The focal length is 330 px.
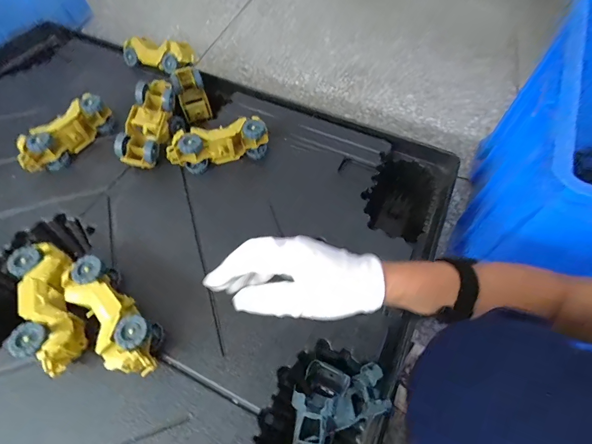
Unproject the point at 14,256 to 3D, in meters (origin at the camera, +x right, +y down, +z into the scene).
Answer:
(-0.380, 0.046, 0.440)

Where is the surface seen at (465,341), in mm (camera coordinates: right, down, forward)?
(114, 80, 219)

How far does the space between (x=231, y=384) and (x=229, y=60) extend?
2.899 feet

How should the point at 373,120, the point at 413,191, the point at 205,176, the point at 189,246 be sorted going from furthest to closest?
the point at 373,120 > the point at 413,191 > the point at 205,176 > the point at 189,246

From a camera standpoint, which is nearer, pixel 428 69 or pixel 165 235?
pixel 165 235

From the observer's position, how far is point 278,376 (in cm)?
43.3

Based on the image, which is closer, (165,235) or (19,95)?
(165,235)

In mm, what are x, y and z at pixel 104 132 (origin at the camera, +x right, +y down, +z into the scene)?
(-368, -171, 626)

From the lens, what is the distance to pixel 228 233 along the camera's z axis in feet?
1.74

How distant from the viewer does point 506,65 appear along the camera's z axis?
839mm

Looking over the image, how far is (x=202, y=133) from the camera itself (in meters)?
0.56

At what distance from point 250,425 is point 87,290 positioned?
0.872 feet

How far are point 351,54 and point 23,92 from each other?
81.2 cm

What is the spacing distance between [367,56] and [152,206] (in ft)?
2.30

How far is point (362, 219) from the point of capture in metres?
0.54

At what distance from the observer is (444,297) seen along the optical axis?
0.30m

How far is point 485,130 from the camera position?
29.81 inches

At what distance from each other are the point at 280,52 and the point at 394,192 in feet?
1.81

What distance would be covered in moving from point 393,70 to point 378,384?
808mm

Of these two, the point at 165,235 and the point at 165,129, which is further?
the point at 165,129

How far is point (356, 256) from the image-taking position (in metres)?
0.29

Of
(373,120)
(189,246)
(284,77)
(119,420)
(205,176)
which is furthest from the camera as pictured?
(284,77)

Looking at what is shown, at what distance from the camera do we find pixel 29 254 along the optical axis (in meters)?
0.44
